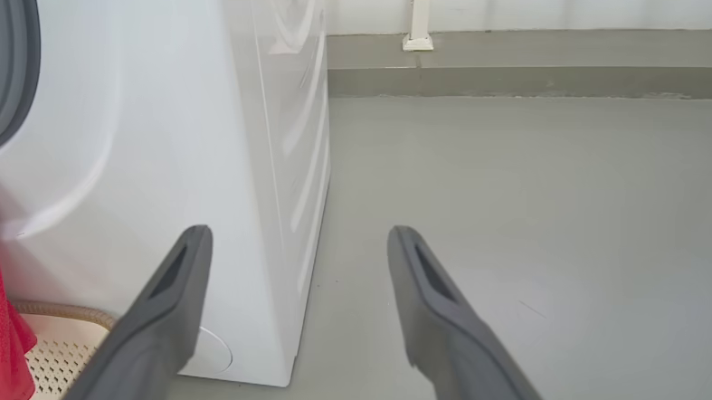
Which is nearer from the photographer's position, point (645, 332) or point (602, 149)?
point (645, 332)

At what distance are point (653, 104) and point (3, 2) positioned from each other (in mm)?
976

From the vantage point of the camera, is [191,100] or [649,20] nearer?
[191,100]

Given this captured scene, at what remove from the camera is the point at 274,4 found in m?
0.304

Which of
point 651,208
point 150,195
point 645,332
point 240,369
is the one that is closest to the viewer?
point 150,195

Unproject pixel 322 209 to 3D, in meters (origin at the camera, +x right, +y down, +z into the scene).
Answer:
(-0.050, 0.012, 0.606)

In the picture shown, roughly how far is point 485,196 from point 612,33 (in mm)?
542

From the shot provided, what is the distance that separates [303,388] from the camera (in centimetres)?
46.1

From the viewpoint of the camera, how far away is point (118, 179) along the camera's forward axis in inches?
11.18

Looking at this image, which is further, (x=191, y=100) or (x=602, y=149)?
(x=602, y=149)

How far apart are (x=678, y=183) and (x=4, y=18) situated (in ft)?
2.691

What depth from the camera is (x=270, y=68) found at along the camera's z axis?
30.3 centimetres

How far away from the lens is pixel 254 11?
0.261 meters

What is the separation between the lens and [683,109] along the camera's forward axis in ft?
2.790

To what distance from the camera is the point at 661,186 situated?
0.696 m

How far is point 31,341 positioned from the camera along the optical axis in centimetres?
35.5

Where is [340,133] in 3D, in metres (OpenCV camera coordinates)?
(-0.034, -0.123, 0.817)

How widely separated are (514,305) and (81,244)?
0.454 metres

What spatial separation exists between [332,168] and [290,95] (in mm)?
373

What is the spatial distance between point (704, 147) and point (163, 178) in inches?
32.52

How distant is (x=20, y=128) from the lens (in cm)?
28.1

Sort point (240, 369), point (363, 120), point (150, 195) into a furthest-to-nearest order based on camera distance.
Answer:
point (363, 120) > point (240, 369) > point (150, 195)

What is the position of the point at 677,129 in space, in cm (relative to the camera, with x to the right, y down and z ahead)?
(52.0, -11.7, 80.5)
